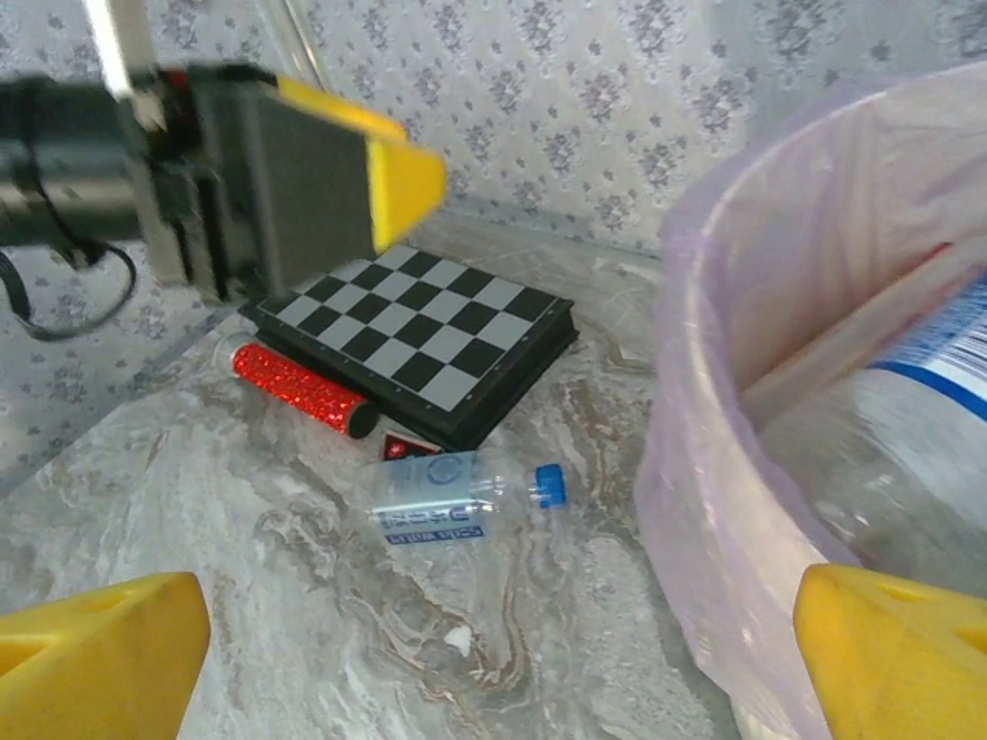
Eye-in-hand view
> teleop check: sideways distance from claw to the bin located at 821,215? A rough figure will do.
Right 12 cm.
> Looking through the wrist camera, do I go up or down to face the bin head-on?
Up.
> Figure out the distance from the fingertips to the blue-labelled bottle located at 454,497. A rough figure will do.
35 cm.
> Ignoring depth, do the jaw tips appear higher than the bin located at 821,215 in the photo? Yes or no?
No.
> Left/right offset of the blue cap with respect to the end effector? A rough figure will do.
Right 4 cm.
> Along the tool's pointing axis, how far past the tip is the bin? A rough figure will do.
15 cm.
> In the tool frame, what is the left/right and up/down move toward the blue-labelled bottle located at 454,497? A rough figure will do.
Left 3 cm / down 20 cm.
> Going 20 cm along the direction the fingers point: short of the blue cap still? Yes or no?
Yes.
